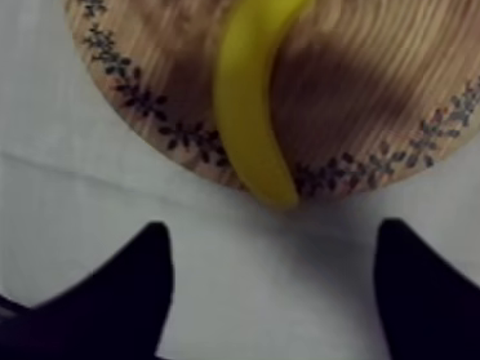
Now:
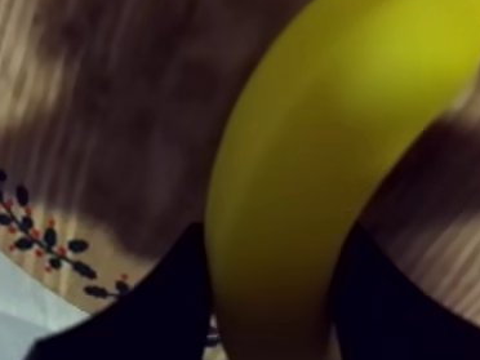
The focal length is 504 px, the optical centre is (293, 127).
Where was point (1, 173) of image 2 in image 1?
[129, 60]
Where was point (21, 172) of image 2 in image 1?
[140, 59]
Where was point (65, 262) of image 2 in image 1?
[151, 112]
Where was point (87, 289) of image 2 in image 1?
[160, 130]
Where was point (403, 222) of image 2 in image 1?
[317, 80]
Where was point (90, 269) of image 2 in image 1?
[164, 114]
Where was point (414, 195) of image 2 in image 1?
[321, 65]
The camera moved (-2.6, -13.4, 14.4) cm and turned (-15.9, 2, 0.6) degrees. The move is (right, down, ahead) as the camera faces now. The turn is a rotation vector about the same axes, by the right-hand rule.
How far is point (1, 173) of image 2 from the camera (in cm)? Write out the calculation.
Match in image 1: (129, 60)
Lens distortion: too large to triangulate
Depth ≈ 13.2 cm
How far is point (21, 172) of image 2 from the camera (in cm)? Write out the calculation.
Match in image 1: (140, 59)
Lens distortion: too large to triangulate
Depth ≈ 13.2 cm
